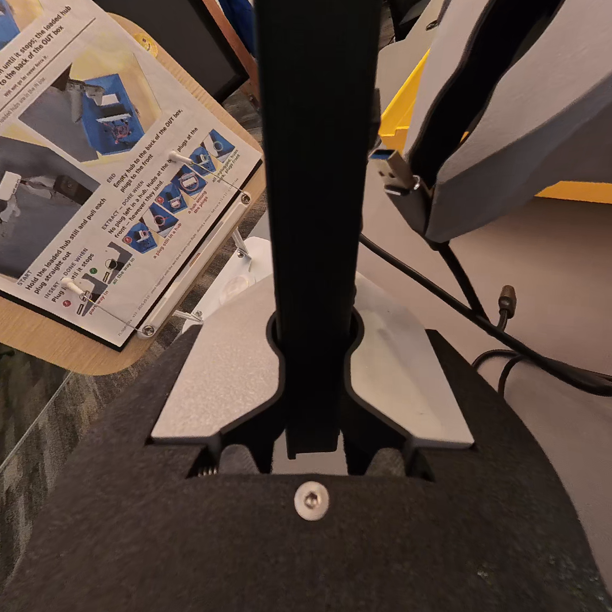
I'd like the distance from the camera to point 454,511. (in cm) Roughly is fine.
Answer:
5 centimetres
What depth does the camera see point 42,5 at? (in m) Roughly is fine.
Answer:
0.27 metres
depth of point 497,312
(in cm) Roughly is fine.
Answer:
28 centimetres
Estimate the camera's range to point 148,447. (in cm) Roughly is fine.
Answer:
6 centimetres
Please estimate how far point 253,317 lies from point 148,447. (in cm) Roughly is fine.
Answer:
5 centimetres
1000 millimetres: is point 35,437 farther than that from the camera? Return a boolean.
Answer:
True
